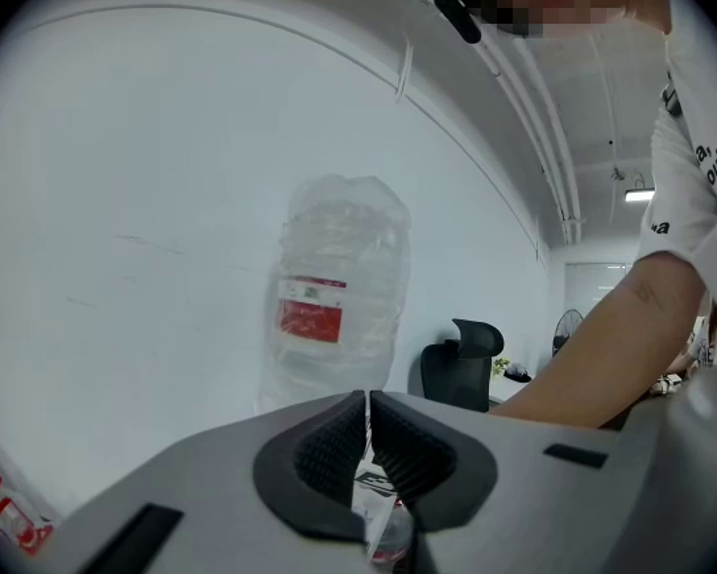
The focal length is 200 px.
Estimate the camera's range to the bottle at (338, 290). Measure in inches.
11.5 in.

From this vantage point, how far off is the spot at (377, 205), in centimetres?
30.6 cm.

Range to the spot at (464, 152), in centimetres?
98.1 cm.

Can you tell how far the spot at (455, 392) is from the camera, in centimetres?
68.7 cm.

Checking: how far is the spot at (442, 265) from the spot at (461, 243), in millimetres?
219 mm.

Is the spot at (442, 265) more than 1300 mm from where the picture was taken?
No.

